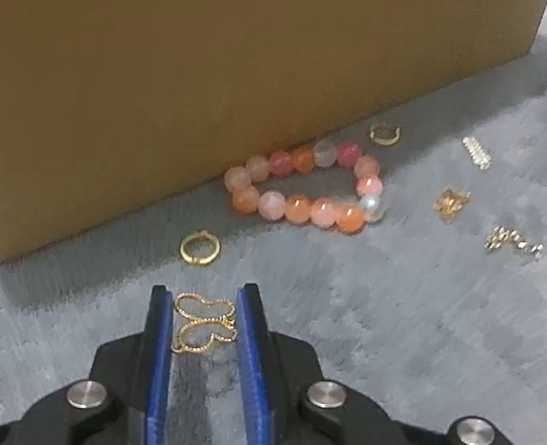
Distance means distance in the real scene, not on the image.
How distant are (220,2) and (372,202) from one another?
8.8 centimetres

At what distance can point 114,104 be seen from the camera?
0.129 metres

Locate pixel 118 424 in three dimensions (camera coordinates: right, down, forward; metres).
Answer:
(-0.026, 0.036, 0.076)

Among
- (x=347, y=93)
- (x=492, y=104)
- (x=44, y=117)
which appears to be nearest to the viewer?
(x=44, y=117)

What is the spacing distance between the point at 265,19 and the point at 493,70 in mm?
153

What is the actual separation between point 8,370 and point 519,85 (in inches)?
10.05

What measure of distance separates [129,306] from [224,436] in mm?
51

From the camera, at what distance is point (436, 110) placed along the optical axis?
207 millimetres

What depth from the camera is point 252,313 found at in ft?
0.354

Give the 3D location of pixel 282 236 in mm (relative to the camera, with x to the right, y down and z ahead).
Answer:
(3, 5, 165)

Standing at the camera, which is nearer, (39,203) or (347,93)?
(39,203)

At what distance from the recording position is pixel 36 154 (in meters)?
0.127

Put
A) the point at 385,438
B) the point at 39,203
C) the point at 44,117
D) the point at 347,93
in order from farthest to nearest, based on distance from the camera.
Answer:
the point at 347,93
the point at 39,203
the point at 44,117
the point at 385,438

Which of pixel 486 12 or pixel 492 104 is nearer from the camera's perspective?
pixel 486 12

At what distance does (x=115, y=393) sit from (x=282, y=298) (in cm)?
7.5

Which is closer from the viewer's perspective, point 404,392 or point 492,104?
point 404,392

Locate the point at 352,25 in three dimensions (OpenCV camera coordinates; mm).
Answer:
(28, -65, 153)

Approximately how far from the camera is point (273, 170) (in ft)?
0.594

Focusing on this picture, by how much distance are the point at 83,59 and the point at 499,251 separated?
0.149 meters

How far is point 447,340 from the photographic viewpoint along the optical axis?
0.469 ft

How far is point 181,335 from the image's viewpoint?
0.464ft

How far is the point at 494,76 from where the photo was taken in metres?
0.225

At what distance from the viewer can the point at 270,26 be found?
13.6 centimetres
